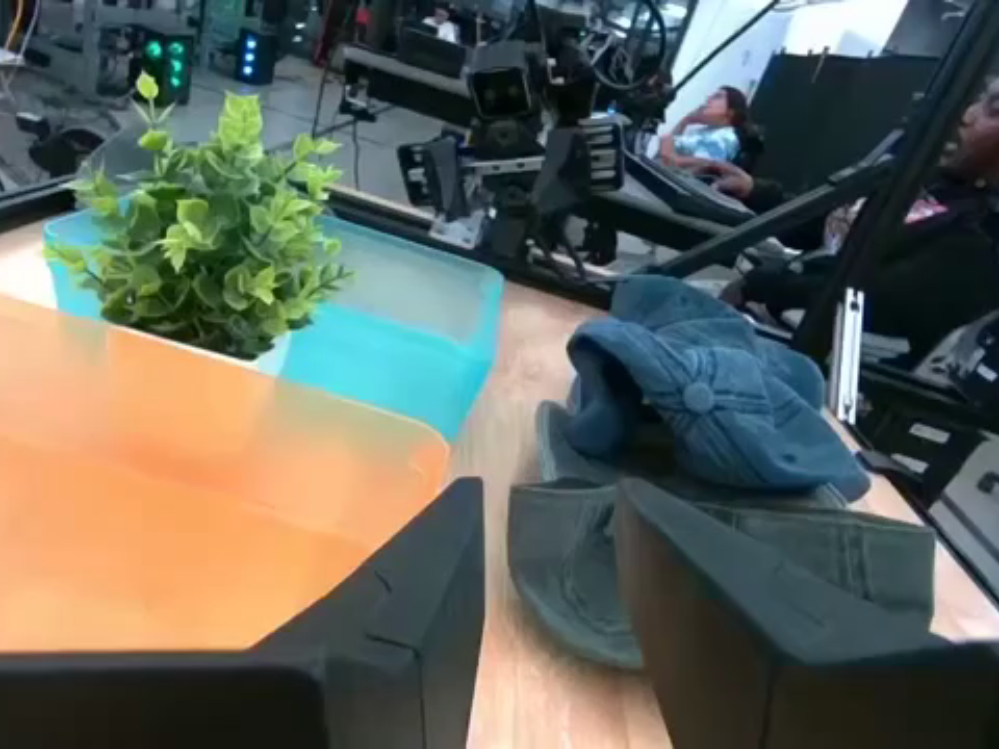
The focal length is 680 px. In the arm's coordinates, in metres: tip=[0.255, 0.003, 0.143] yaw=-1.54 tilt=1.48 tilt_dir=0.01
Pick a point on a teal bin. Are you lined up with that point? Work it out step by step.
Teal bin: pixel (394, 350)
Spot straight below the gripper: below the image
Offset right in the image ≈ -0.033 m
Offset up in the image ≈ 0.234 m
Image right, in the arm's axes = (cos(yaw), sin(yaw)) = (cos(-1.54), sin(-1.54)) = (0.031, -1.000)
Image up, in the arm's axes = (-sin(yaw), cos(yaw)) = (1.000, 0.031)
Move = offset right · image right + offset up · image up = -0.033 · (0.031, -1.000) + 0.234 · (1.000, 0.031) = (0.233, 0.040) m
New position = tip + move = (0.255, 0.003) + (0.233, 0.040) = (0.488, 0.043) m
Length of the move = √(0.233² + 0.040²) = 0.236 m
Lined up (within 0.02 m)? 0.236 ≥ 0.02, so no
